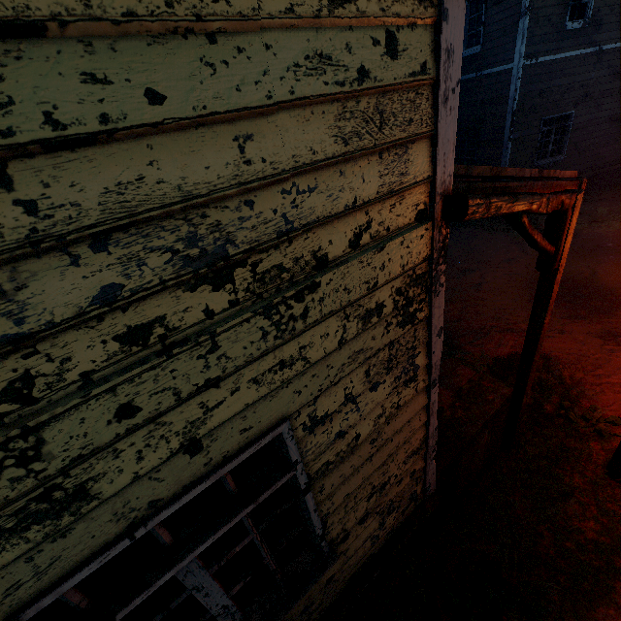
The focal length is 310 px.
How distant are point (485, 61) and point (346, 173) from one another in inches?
533

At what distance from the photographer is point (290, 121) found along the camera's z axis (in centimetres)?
109

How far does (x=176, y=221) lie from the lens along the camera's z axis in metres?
0.97

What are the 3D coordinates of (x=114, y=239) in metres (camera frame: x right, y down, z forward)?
(-0.56, -0.20, 0.89)

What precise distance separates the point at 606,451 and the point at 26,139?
6455 mm

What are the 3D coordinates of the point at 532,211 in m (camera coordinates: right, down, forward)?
(1.58, -0.71, 2.21)

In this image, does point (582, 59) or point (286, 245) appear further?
point (582, 59)

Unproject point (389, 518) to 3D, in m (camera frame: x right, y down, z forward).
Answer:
(0.74, 1.94, 2.89)

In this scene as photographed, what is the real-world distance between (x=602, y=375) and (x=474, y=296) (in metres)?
3.22

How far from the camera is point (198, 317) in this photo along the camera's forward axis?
1120 millimetres

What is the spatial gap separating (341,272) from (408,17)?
1.03 meters

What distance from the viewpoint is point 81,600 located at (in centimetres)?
126

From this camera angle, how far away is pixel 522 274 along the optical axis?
872cm

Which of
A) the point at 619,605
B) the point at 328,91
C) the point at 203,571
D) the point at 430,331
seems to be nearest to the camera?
the point at 328,91

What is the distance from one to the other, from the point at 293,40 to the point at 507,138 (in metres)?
12.9

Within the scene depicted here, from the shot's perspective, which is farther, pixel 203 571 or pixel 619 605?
pixel 619 605

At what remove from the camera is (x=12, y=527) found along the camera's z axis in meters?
0.96

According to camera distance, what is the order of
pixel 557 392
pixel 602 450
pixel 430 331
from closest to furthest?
pixel 430 331, pixel 602 450, pixel 557 392

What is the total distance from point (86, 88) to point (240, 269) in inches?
24.6

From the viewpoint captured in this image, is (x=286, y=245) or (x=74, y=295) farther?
(x=286, y=245)

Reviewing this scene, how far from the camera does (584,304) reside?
7152 millimetres

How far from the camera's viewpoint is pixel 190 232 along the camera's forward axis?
39.5 inches

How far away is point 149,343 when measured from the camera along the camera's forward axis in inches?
41.2
